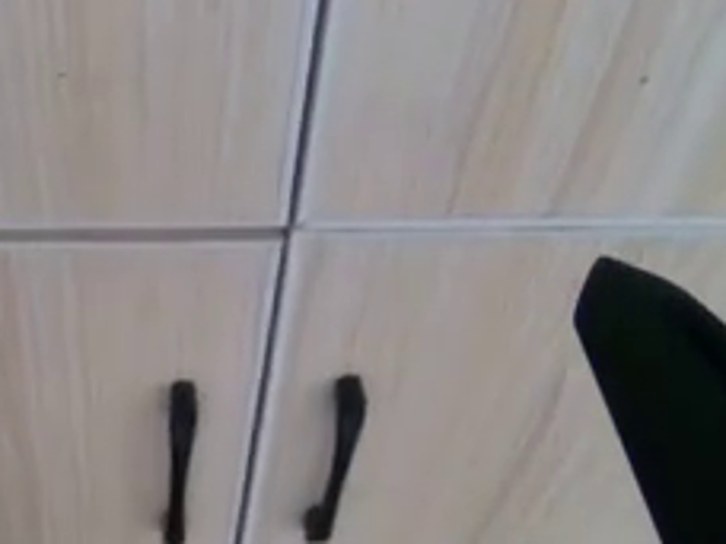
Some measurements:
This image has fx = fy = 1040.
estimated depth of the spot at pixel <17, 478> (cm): 49.7
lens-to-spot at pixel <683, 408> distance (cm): 11.5
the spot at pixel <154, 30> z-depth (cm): 32.0
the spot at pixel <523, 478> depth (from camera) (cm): 58.7
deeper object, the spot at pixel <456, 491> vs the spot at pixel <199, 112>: spot at pixel <456, 491>
